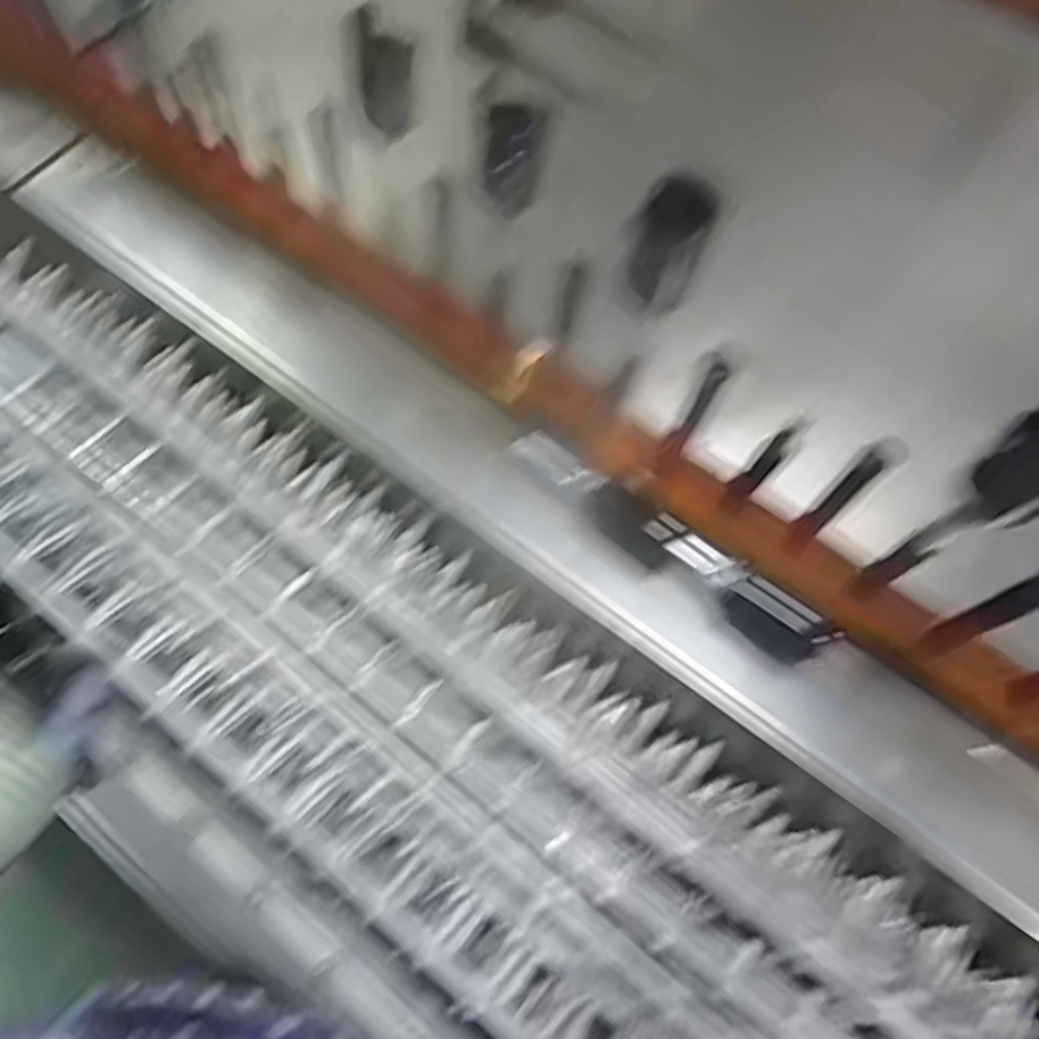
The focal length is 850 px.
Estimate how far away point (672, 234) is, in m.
0.44
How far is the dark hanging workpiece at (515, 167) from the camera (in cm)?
49.3
